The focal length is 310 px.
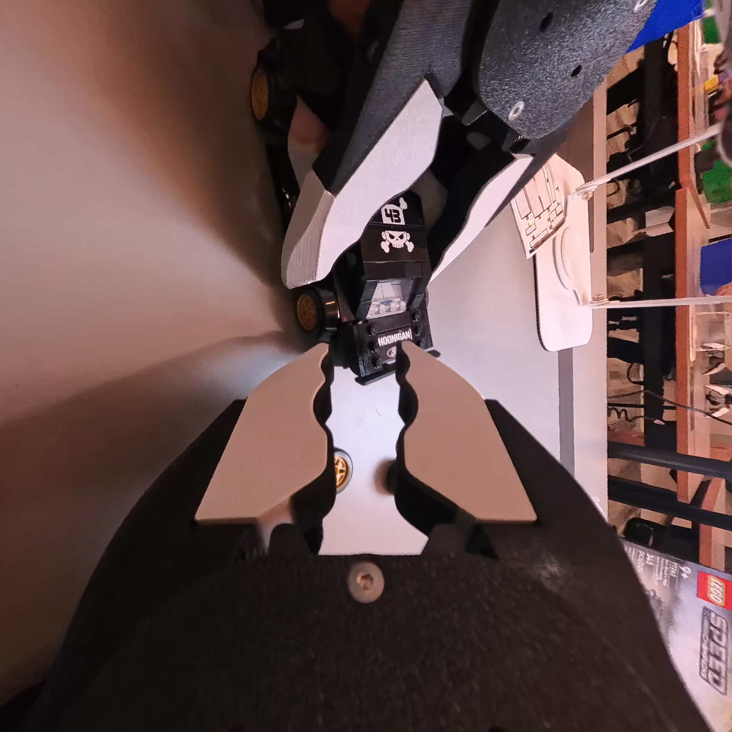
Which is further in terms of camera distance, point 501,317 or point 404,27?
point 501,317

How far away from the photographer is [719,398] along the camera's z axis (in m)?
1.490

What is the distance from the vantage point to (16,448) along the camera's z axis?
0.099 meters

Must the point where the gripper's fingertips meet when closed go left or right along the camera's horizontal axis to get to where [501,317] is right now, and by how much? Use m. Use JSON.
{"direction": "right", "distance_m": 0.128}

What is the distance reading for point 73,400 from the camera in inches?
4.23

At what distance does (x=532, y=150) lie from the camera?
13.5 centimetres

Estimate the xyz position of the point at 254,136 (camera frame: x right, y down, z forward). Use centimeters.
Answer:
(-5.3, -11.0, 14.7)

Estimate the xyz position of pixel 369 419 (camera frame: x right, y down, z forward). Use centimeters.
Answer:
(0.2, 3.3, 19.0)

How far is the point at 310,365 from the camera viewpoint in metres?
0.111

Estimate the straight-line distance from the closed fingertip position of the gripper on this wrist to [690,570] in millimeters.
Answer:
527

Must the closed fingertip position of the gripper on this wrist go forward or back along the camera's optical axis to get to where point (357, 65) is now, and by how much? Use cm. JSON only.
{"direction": "back", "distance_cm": 6.1}

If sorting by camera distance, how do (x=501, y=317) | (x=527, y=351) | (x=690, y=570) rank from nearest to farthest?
(x=501, y=317)
(x=527, y=351)
(x=690, y=570)

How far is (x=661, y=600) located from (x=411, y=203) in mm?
553

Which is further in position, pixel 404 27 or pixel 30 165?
pixel 30 165

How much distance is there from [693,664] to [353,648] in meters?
0.550

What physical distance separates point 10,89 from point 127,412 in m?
0.110

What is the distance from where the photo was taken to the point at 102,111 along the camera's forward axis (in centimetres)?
11.3

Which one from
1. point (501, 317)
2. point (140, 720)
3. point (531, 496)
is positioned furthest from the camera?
point (501, 317)

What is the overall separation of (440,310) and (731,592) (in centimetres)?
47.5

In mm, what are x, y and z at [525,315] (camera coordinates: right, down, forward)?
(167, -53, 321)

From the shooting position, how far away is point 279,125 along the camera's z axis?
0.138m

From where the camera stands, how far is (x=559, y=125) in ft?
0.405

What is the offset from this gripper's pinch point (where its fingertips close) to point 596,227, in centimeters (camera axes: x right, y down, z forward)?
(34.7, -20.1, 31.8)

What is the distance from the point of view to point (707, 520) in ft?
3.395

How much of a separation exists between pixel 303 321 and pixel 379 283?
0.139 ft

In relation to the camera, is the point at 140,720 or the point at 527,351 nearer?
the point at 140,720

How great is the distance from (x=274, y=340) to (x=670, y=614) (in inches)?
21.97
